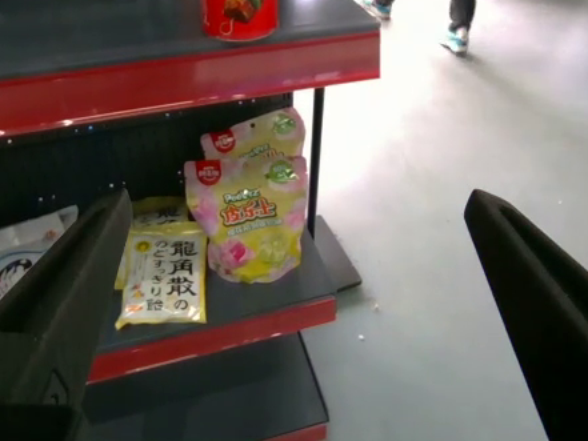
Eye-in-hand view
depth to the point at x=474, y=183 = 1.807 metres.
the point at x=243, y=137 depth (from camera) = 0.640 metres.
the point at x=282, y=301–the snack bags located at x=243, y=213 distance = 0.159 metres.
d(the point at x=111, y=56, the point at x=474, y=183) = 1.707 metres.
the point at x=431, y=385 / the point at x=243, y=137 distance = 0.960 metres.
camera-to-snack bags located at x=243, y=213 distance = 0.627 metres.
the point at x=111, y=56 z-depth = 0.333 metres.
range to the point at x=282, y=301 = 0.686 metres.
